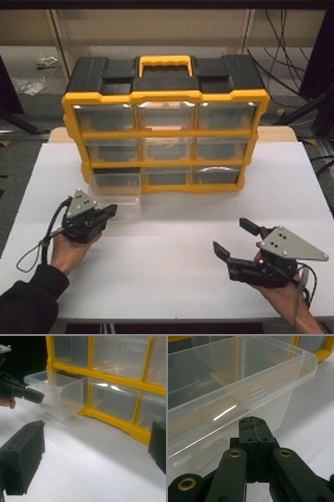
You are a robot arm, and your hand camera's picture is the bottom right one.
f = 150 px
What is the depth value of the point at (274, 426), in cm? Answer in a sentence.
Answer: The point at (274, 426) is at a depth of 18.8 centimeters.
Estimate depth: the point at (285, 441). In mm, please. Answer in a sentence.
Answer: Relative to the camera, the point at (285, 441) sits at a depth of 185 millimeters.
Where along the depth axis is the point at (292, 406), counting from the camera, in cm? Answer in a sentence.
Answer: The point at (292, 406) lies at roughly 23.1 centimeters from the camera.
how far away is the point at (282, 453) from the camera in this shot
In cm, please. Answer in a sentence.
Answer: Relative to the camera, the point at (282, 453) sits at a depth of 7.0 centimeters.
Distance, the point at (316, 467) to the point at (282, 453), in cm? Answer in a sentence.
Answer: From the point at (316, 467) to the point at (282, 453) it is 11.6 centimeters.
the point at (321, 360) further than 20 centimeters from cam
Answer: yes
